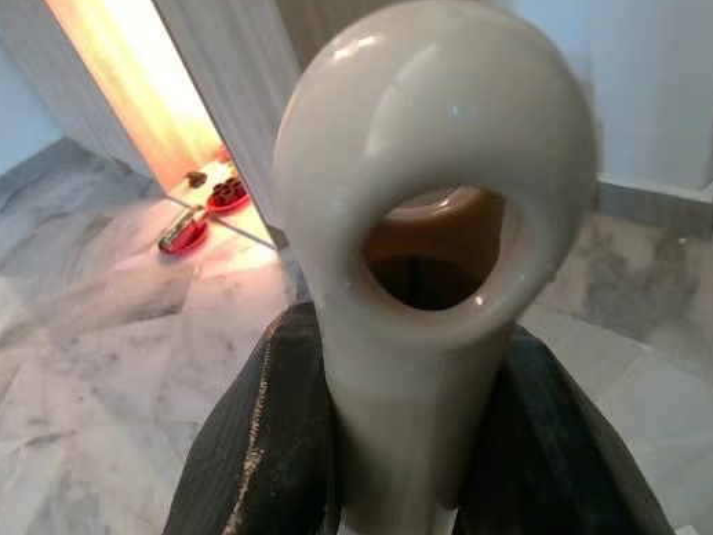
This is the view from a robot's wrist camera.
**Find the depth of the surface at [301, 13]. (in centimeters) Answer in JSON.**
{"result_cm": 89.1}

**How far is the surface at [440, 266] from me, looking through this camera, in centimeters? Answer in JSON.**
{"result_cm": 6.7}

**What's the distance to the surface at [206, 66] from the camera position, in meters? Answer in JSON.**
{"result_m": 1.127}

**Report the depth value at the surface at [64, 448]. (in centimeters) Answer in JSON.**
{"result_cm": 116.3}

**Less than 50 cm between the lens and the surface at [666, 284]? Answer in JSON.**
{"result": false}

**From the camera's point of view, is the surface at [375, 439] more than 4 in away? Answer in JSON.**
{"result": false}

